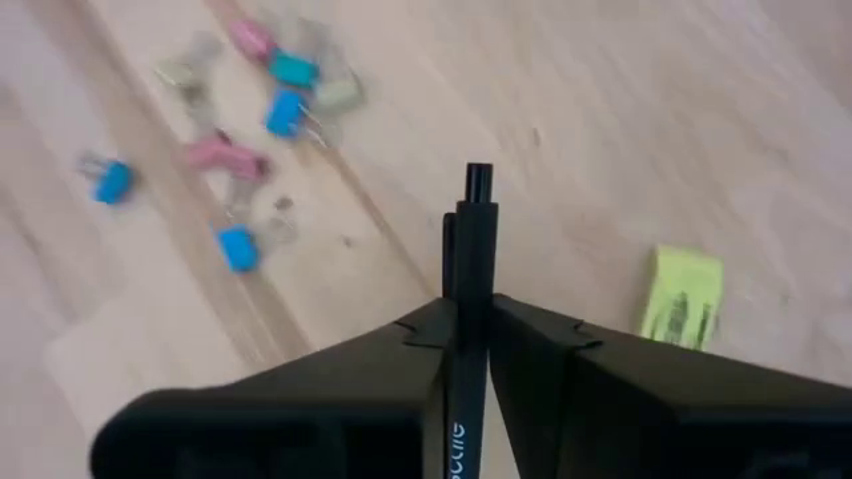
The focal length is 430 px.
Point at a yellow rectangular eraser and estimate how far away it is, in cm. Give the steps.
Location: (682, 312)
Endpoints: (651, 292), (718, 304)
Span in the image = √((718 - 651)² + (304 - 292)²) = 68 px
Actual span ≈ 2.1 cm
Depth = focal length × actual span / span in the image = 430 × 2.1 / 68 = 13.3 cm
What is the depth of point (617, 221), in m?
0.141
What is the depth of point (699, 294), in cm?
13.7
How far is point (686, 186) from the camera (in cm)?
13.9
